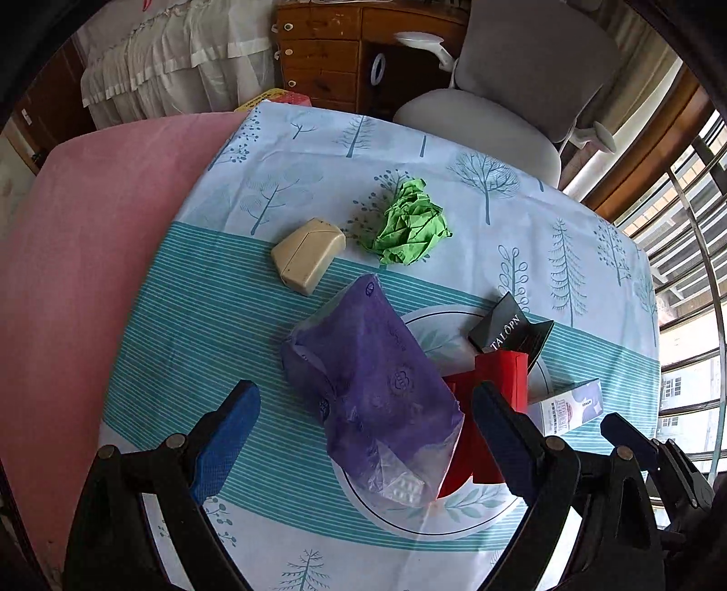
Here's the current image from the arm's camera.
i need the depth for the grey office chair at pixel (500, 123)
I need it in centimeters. Approximately 61.8 cm.
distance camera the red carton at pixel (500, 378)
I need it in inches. Approximately 6.4 in.
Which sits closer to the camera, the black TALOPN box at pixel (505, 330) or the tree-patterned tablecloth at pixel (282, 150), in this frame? The black TALOPN box.
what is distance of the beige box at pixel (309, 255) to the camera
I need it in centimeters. Approximately 20.8 cm.
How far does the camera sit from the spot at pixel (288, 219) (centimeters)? Approximately 24.6 cm.
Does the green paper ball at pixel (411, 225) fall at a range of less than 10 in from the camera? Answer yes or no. Yes.
